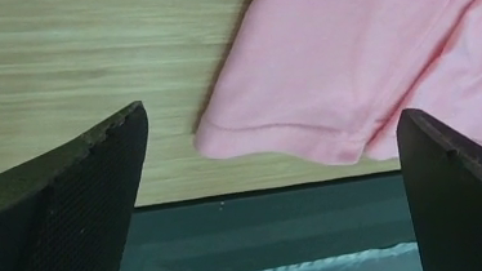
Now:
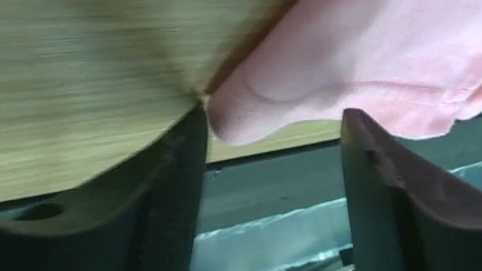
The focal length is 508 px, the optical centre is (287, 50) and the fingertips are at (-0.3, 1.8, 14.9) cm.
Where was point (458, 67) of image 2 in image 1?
[345, 116]
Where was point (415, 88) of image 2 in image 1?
[318, 129]
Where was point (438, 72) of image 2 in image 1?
[332, 119]
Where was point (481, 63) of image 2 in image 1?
[361, 114]
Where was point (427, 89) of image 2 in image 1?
[326, 130]
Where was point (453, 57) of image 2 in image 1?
[338, 109]
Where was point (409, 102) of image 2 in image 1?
[316, 138]
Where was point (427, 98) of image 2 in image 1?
[328, 136]
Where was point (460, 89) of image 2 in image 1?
[354, 131]
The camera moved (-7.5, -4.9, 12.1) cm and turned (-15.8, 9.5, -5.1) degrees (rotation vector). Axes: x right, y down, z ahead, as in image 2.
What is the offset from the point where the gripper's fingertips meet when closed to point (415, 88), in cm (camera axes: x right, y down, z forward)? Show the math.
In image 1: (318, 129)
Lens distortion: small
Corrected for the turn = (318, 129) rotated by (15.8, -9.5, 5.1) degrees = (232, -13)
Parallax in x = 232 - 415 = -183 px
Pixels from centre = 232 - 287 = -55 px
Depth = (focal length × move right - pixels from centre × move ahead) / parallax = (508 × (-7.5) - (-55) × 12.1) / (-183) = (-3810 - (-665.5)) / (-183) = -3144.5 / (-183) = 17.2 cm
Right of the camera = (x - centre x) × depth / focal length = (415 - 287) × 17.2 / 508 = 4.3 cm
Down from the camera = (y - centre y) × depth / focal length = (88 - 50) × 17.2 / 508 = 1.3 cm
From the fingertips = (right, down, depth) - fingertips = (4.3, 1.3, 17.2) - (-0.3, 1.8, 14.9) = (4.6, -0.5, 2.3) cm
Would closing now pinch that exact spot? no
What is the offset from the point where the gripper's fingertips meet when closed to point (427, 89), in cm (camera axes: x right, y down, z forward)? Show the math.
In image 1: (326, 130)
Lens distortion: small
Corrected for the turn = (326, 130) rotated by (15.8, -9.5, 5.1) degrees = (240, -12)
Parallax in x = 240 - 427 = -187 px
Pixels from centre = 240 - 287 = -47 px
Depth = (focal length × move right - pixels from centre × move ahead) / parallax = (508 × (-7.5) - (-47) × 12.1) / (-187) = (-3810 - (-568.7)) / (-187) = -3241.3 / (-187) = 17.3 cm
Right of the camera = (x - centre x) × depth / focal length = (427 - 287) × 17.3 / 508 = 4.8 cm
Down from the camera = (y - centre y) × depth / focal length = (89 - 50) × 17.3 / 508 = 1.3 cm
From the fingertips = (right, down, depth) - fingertips = (4.8, 1.3, 17.3) - (-0.3, 1.8, 14.9) = (5.1, -0.5, 2.4) cm
Would closing now pinch that exact spot? no
